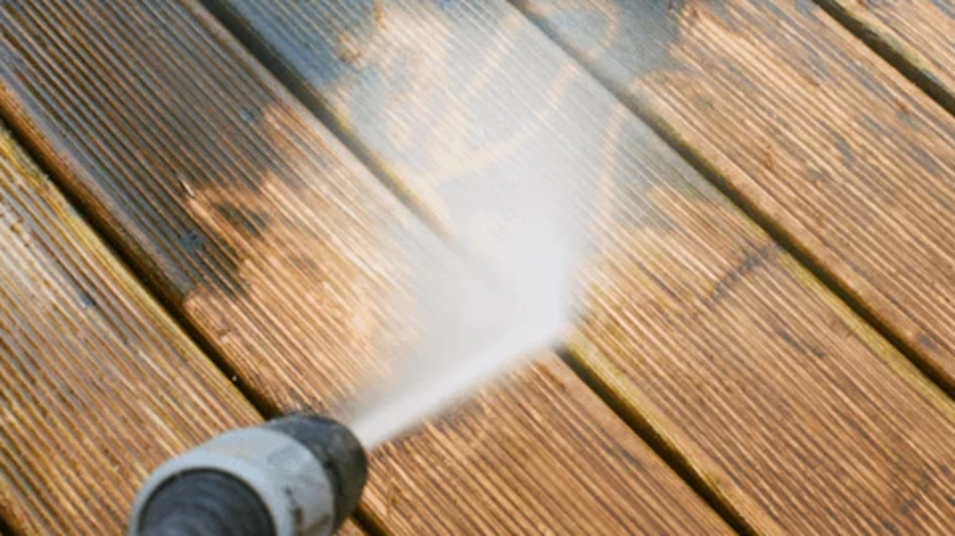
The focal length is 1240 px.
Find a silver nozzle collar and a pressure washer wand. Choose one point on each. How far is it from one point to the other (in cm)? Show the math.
Silver nozzle collar: at (274, 489), depth ≈ 37.0 cm
Pressure washer wand: at (229, 521), depth ≈ 34.7 cm
Gap across the image ≈ 0.7 cm
Depth gap = 37.0 - 34.7 = 2.3 cm
Total distance = √(gap across the image² + depth gap²) = √(0.7² + 2.3²) = 2.4 cm
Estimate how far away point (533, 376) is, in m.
0.55
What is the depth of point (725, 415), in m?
0.55
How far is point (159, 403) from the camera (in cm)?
54.2
